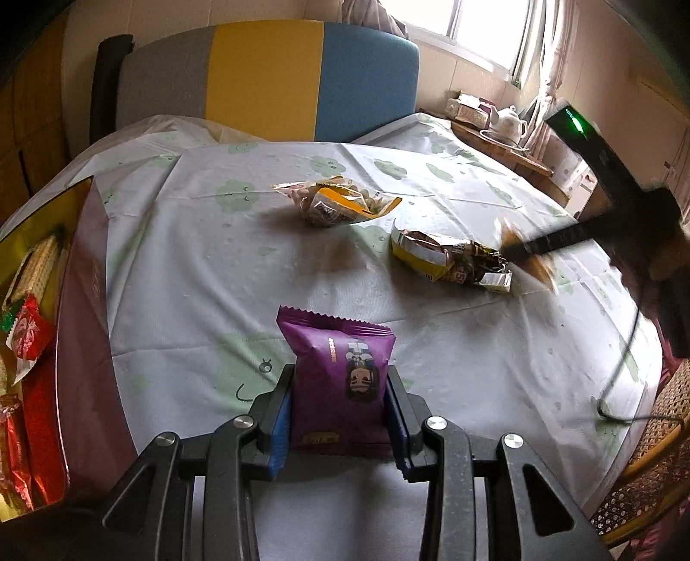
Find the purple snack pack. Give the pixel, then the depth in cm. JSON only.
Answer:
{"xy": [341, 376], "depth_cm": 9.7}

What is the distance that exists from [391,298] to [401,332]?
0.027 metres

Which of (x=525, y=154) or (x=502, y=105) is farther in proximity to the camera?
(x=502, y=105)

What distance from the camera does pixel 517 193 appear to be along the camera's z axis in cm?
41.4

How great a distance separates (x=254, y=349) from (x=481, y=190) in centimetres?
42.0

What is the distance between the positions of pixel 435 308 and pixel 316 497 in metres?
0.136

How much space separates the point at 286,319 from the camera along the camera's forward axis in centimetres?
11.1

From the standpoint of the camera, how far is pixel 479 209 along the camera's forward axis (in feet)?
1.021

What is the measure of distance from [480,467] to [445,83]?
153.2 cm

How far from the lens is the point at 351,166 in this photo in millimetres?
317

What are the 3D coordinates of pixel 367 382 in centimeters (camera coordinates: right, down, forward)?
(1.1, 3.1, 9.8)

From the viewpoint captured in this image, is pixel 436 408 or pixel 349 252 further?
pixel 349 252

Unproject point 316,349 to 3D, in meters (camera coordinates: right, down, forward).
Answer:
(-0.008, 0.018, 0.099)

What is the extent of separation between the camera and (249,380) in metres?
0.119

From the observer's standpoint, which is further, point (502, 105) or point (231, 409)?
point (502, 105)

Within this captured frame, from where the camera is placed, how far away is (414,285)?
0.603 ft

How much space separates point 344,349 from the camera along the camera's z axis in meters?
0.102

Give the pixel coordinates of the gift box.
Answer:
[82, 324]

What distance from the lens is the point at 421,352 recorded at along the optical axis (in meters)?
0.147
